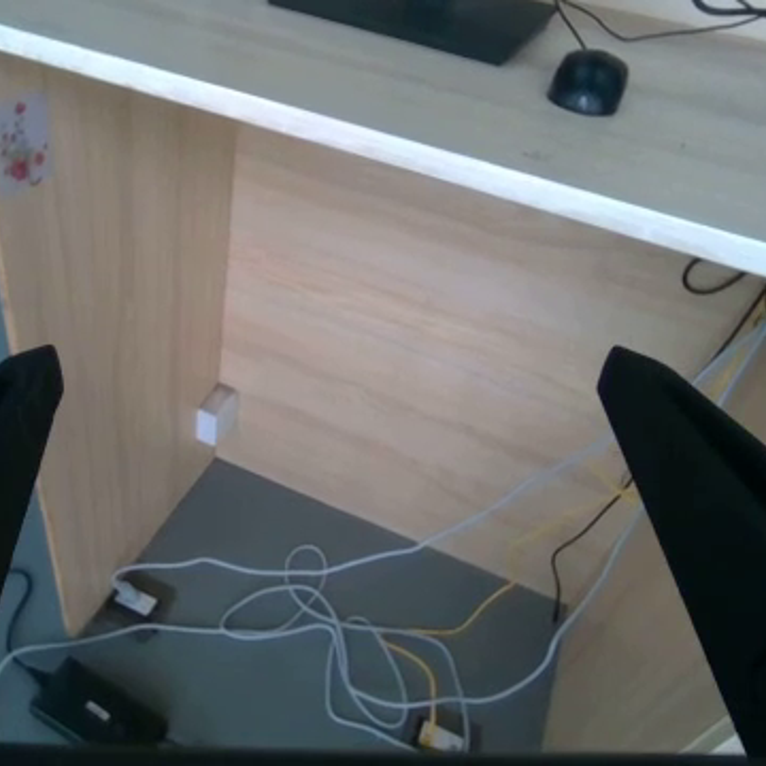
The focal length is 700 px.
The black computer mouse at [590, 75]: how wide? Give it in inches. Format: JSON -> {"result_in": 1.9}
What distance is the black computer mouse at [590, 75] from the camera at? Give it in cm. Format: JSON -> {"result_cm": 47.0}
